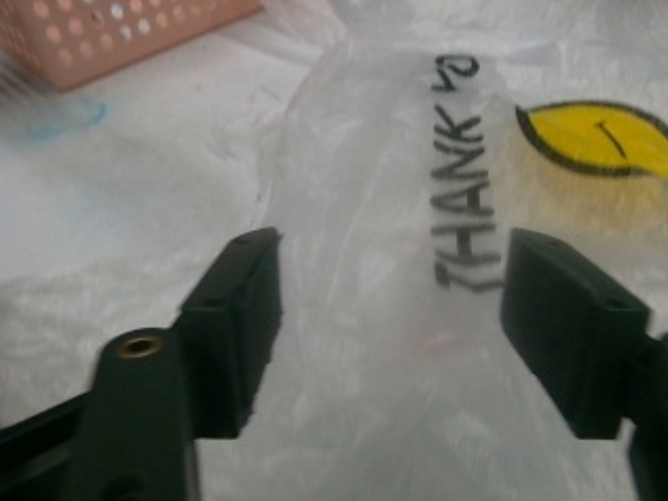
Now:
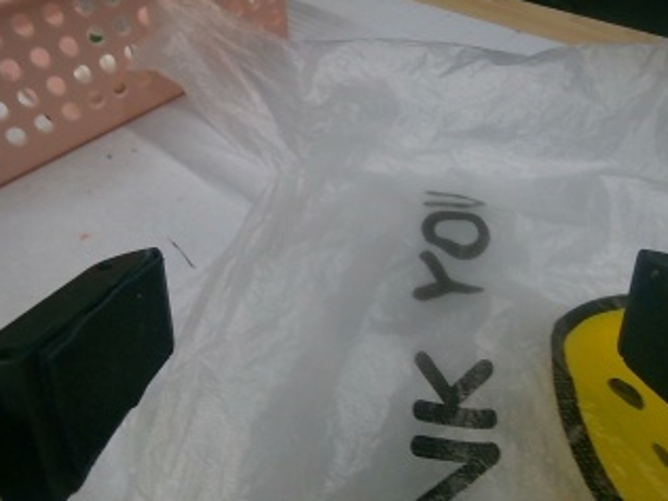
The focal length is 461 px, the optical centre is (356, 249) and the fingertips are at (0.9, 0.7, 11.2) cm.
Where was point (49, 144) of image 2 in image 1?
[152, 40]
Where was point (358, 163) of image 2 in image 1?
[388, 45]
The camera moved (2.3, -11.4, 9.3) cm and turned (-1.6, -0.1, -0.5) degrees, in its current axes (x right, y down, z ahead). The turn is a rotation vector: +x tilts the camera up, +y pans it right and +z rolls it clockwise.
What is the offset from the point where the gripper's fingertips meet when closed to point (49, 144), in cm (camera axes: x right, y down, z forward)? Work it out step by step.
Same point in image 1: (152, 40)
Lens distortion: small
Corrected for the turn = (152, 40) rotated by (1.6, 0.1, 0.5) degrees = (152, 23)
Shift in y = 23 - 144 = -121 px
Pixels from centre = 23 - 249 = -226 px
Depth = (focal length * move down - pixels from centre * move ahead) / shift = (461 * (-11.4) - (-226) * 9.3) / (-121) = (-5255.4 - (-2101.8)) / (-121) = -3153.6 / (-121) = 26.1 cm
Right of the camera = (x - centre x) * depth / focal length = (49 - 356) * 26.1 / 461 = -17.4 cm
Down from the camera = (y - centre y) * depth / focal length = (144 - 249) * 26.1 / 461 = -5.9 cm
Offset = (right, down, depth) - fingertips = (-17.4, -5.9, 26.1) - (0.9, 0.7, 11.2) = (-18.3, -6.6, 14.9) cm
Between the fingers? no
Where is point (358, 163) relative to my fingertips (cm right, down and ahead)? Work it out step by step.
Same point in image 1: (388, 45)
Lens distortion: small
Corrected for the turn = (388, 45) rotated by (1.6, 0.1, 0.5) degrees = (391, 30)
Shift in y = 30 - 163 = -133 px
Pixels from centre = 30 - 249 = -219 px
Depth = (focal length * move down - pixels from centre * move ahead) / shift = (461 * (-11.4) - (-219) * 9.3) / (-133) = (-5255.4 - (-2036.7)) / (-133) = -3218.7 / (-133) = 24.2 cm
Right of the camera = (x - centre x) * depth / focal length = (358 - 356) * 24.2 / 461 = 0.1 cm
Down from the camera = (y - centre y) * depth / focal length = (163 - 249) * 24.2 / 461 = -4.5 cm
Offset = (right, down, depth) - fingertips = (0.1, -4.5, 24.2) - (0.9, 0.7, 11.2) = (-0.8, -5.2, 13.0) cm
Between the fingers? no
